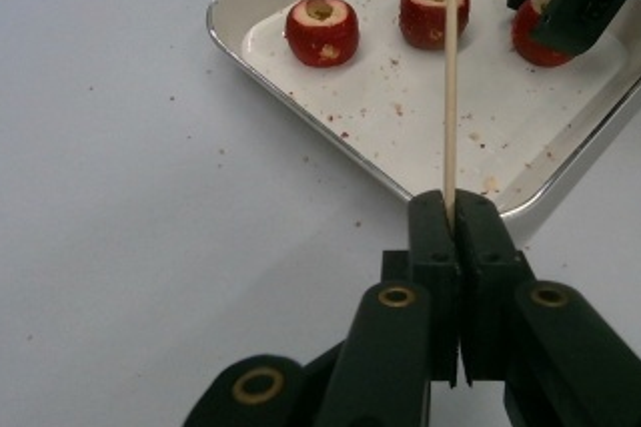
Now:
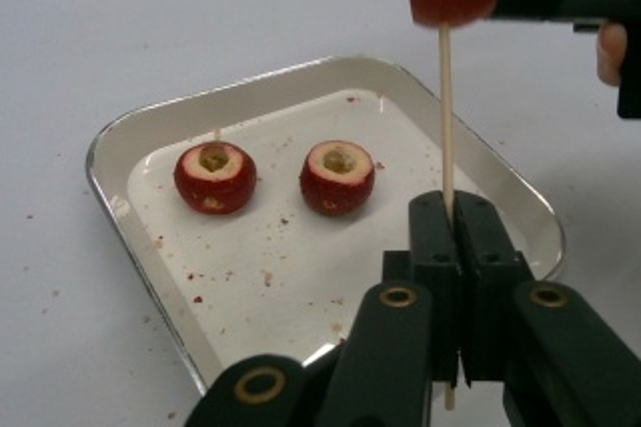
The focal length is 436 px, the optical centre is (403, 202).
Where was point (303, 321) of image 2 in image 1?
[442, 137]
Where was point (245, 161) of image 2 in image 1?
[348, 7]
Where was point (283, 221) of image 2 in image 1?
[393, 62]
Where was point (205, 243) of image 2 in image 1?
[331, 91]
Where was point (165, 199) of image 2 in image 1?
[282, 63]
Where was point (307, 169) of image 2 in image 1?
[407, 2]
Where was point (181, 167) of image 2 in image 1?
[292, 21]
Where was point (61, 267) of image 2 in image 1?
[216, 131]
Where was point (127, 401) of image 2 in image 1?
[316, 219]
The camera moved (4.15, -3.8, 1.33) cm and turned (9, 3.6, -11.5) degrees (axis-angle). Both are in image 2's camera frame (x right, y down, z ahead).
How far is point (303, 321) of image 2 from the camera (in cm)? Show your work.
Match in image 1: (442, 137)
Lens distortion: small
Without the rotation = (442, 137) rotated by (-9, -3.6, 11.5) degrees = (420, 212)
Disparity in x = 420 − 303 = 117 px
Pixels from centre = 420 − 403 = 17 px
Depth = (focal length × move right − pixels from centre × move ahead) / disparity = (436 × 4.15 − 17 × 1.33) / 117 = (1809.4 − 22.61) / 117 = 1786.79 / 117 = 15.3 cm
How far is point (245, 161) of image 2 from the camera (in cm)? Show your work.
Match in image 1: (348, 7)
Lens distortion: small
Without the rotation = (348, 7) rotated by (-9, -3.6, 11.5) degrees = (356, 74)
Disparity in x = 356 − 245 = 111 px
Pixels from centre = 356 − 403 = -47 px
Depth = (focal length × move right − pixels from centre × move ahead) / disparity = (436 × 4.15 − (-47) × 1.33) / 111 = (1809.4 − (-62.51)) / 111 = 1871.91 / 111 = 16.9 cm
